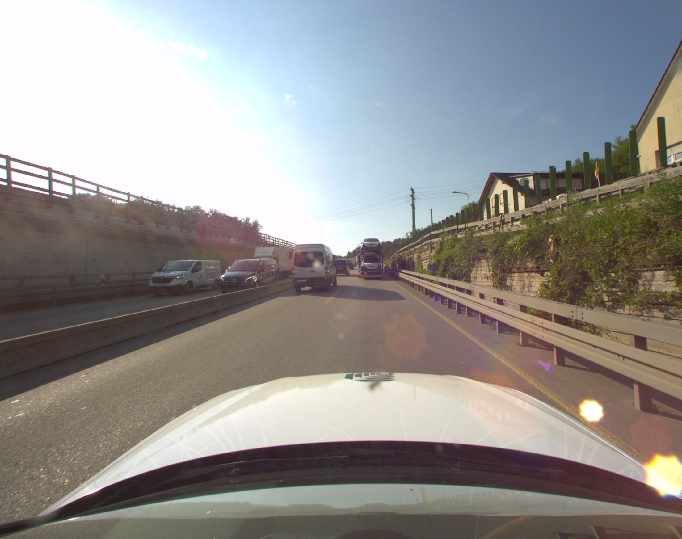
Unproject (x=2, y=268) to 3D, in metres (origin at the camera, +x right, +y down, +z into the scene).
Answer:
(-14.91, -0.09, 14.65)

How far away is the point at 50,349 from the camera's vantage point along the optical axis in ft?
17.0

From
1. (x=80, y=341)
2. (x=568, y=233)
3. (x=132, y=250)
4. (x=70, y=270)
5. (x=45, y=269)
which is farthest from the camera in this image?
(x=132, y=250)

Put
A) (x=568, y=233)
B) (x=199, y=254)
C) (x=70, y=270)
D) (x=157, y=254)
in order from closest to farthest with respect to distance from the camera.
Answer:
1. (x=568, y=233)
2. (x=70, y=270)
3. (x=157, y=254)
4. (x=199, y=254)

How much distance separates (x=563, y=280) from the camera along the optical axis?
5968mm

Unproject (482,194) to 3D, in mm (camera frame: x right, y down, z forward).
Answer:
(18901, -9862, 38120)

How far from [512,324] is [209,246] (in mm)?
30956

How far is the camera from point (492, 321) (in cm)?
691

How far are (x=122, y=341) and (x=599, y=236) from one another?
30.9 ft

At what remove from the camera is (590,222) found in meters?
5.05

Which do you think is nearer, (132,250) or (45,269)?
(45,269)

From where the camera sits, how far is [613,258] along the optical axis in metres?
4.33

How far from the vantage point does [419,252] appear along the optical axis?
69.7 feet

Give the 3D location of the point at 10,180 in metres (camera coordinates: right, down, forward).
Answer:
(-13.89, -3.75, 13.79)

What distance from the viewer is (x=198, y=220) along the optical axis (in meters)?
27.9

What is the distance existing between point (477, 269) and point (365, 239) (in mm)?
15556

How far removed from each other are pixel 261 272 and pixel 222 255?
19482 mm

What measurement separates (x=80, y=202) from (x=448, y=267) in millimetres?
19392

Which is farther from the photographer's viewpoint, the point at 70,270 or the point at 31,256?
the point at 70,270

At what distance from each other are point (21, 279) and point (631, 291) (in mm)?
20502

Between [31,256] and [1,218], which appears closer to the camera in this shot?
[1,218]

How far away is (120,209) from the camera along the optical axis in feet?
63.8

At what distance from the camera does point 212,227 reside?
30.2 m
